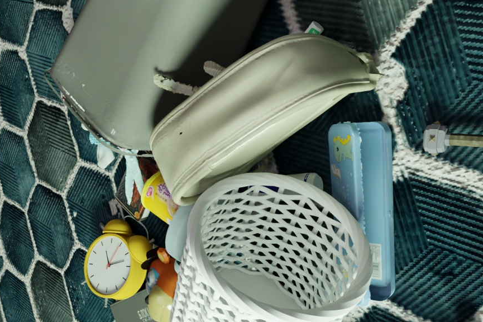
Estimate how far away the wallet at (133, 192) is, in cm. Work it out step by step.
Edge pixels: (149, 157), (137, 219)
Actual span ≈ 10.5 cm
Apparent span = √((149 - 137)² + (219 - 157)²) = 63 px
Focal length ≈ 510 px
Distance from the camera = focal length · actual span / apparent span = 510 · 10.5 / 63 = 85.0 cm
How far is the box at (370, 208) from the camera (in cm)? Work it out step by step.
Edge pixels: (368, 122), (372, 299)
Actual span ≈ 20.0 cm
Apparent span = √((372 - 368)² + (299 - 122)²) = 177 px
Distance from the camera = focal length · actual span / apparent span = 510 · 20.0 / 177 = 57.6 cm
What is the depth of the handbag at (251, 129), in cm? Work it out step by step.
Edge pixels: (167, 188), (368, 54)
Actual span ≈ 27.2 cm
Apparent span = √((368 - 167)² + (188 - 54)²) = 242 px
Distance from the camera = focal length · actual span / apparent span = 510 · 27.2 / 242 = 57.3 cm
